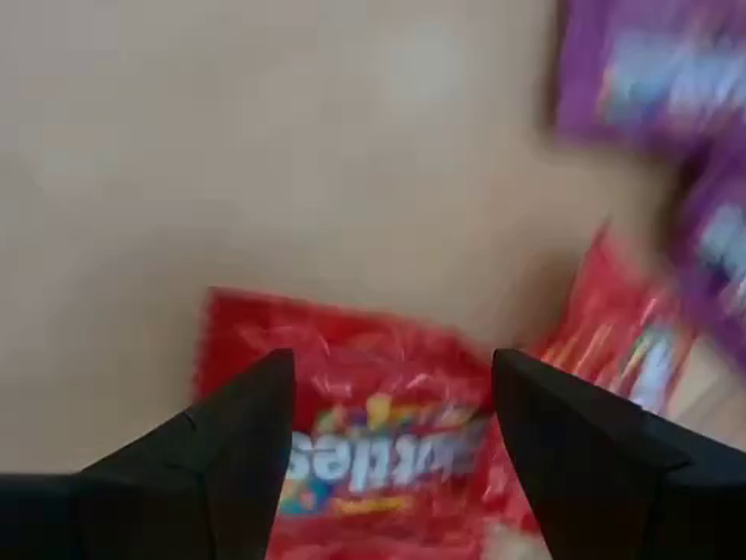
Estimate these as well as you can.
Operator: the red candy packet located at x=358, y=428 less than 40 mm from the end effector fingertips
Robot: yes
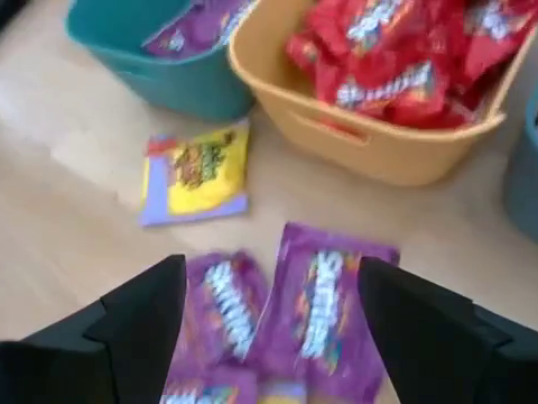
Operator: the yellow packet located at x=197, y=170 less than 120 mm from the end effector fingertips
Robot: no
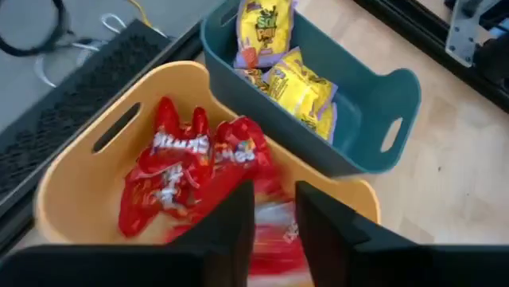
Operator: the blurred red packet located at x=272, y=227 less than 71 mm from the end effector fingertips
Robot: no
